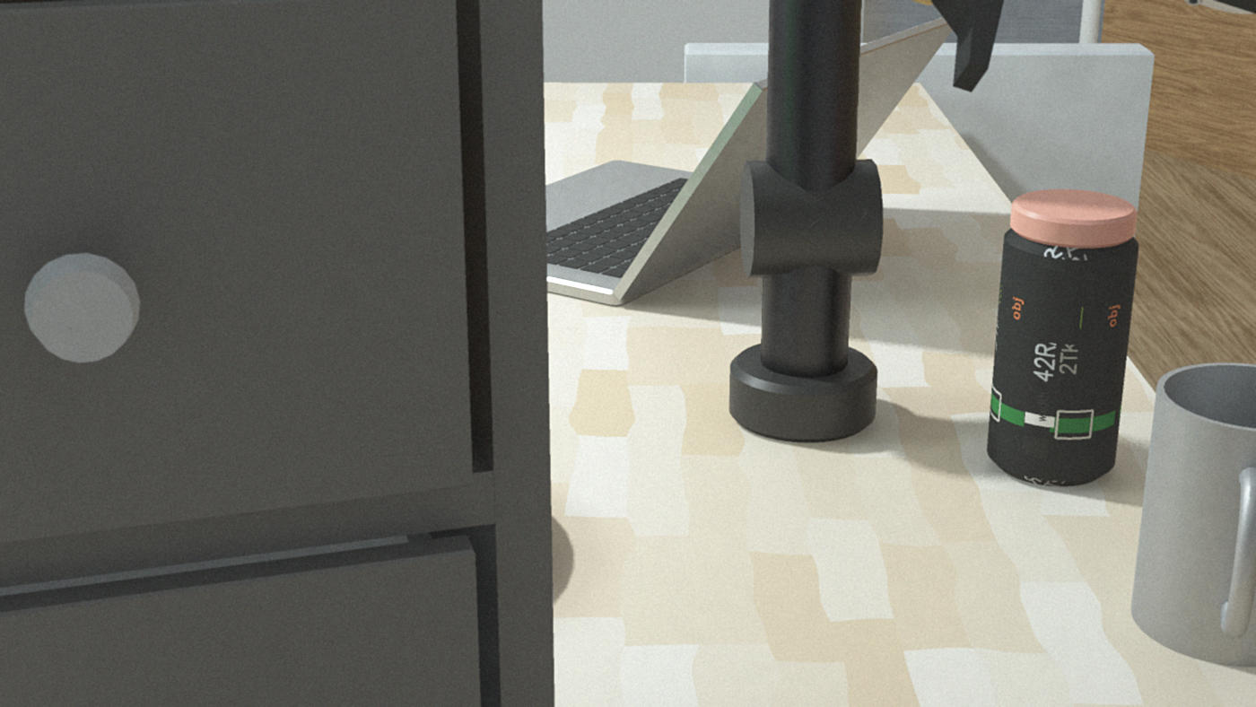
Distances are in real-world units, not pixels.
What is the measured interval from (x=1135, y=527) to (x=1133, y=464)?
8.2cm

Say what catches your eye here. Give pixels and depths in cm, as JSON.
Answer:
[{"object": "jar", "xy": [1062, 336], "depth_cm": 89.8}]

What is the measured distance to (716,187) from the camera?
1180 mm

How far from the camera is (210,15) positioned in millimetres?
435

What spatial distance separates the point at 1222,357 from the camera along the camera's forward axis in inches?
132.33

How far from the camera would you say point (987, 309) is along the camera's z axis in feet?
3.966

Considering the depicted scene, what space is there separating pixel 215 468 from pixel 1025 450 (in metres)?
0.560

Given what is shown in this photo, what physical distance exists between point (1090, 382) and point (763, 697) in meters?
0.287

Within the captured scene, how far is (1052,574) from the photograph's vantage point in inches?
33.02

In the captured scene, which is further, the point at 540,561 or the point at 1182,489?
the point at 1182,489

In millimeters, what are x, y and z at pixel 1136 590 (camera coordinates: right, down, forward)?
(236, 110, 793)

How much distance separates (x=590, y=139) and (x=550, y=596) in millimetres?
1190

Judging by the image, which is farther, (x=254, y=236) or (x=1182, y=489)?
(x=1182, y=489)

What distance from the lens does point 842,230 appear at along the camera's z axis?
3.124ft

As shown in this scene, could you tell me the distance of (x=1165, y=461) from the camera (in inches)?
29.71

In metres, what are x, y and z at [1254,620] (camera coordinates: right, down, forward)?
(0.275, 0.117, 0.749)

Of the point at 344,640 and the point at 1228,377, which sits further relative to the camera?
the point at 1228,377

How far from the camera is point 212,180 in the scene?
1.473 feet
